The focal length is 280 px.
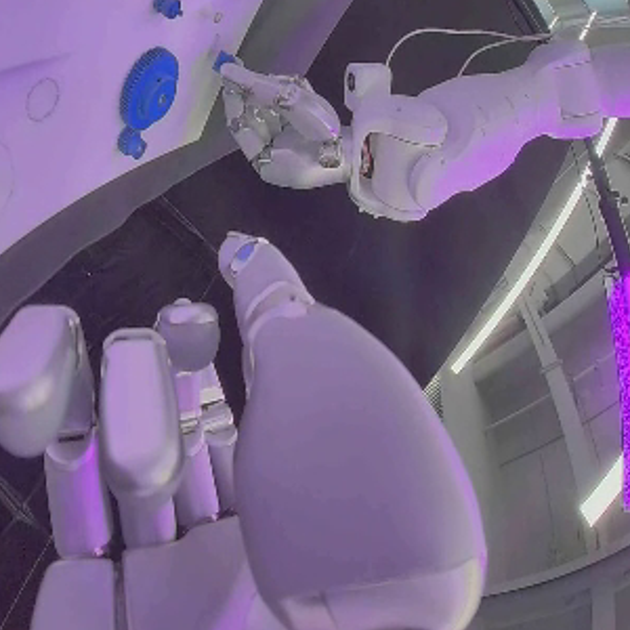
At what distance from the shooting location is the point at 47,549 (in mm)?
348

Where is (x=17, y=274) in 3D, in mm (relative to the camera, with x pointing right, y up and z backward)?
(-242, 35, -149)

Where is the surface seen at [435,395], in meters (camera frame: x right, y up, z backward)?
(0.989, -0.503, -2.169)

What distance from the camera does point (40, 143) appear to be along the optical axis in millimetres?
115

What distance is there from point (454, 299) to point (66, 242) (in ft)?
4.31

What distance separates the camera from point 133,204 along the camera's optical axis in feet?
0.98

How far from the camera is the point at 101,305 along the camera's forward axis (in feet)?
2.05

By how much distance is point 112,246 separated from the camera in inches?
26.63

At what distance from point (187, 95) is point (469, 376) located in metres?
3.07

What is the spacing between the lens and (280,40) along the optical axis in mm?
369

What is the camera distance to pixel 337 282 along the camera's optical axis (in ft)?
3.65

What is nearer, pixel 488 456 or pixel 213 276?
pixel 213 276

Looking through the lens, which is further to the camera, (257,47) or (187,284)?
(187,284)

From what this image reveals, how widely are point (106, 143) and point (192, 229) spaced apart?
0.78 meters

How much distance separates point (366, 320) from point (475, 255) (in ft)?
1.75

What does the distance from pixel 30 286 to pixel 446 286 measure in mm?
1292

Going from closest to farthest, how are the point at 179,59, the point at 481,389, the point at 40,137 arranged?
1. the point at 40,137
2. the point at 179,59
3. the point at 481,389

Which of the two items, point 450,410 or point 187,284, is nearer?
point 187,284

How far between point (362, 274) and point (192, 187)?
68.3 centimetres

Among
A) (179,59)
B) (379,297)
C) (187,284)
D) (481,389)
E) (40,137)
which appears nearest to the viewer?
(40,137)

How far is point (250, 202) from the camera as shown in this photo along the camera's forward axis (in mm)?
959

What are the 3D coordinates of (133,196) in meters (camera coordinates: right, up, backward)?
(-0.213, 0.120, -0.285)

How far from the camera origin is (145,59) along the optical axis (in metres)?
0.16
